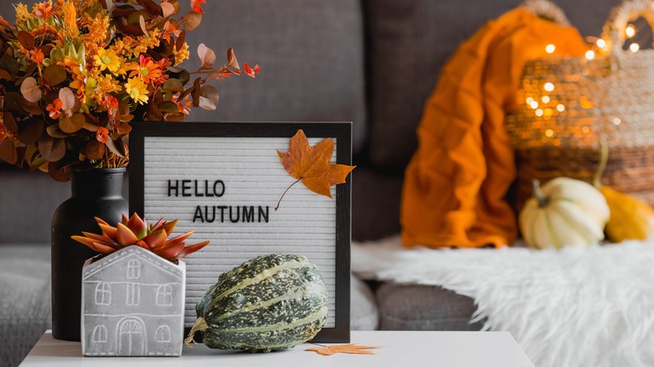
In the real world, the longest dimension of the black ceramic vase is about 0.20 m.
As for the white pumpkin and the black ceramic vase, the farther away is the white pumpkin.
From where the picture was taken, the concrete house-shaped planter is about 1.22 m away.
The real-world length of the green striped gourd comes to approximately 0.16 m.
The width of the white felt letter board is 0.26 m.
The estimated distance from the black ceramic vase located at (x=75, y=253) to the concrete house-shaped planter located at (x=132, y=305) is 0.14 m.
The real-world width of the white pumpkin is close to 0.17 m.
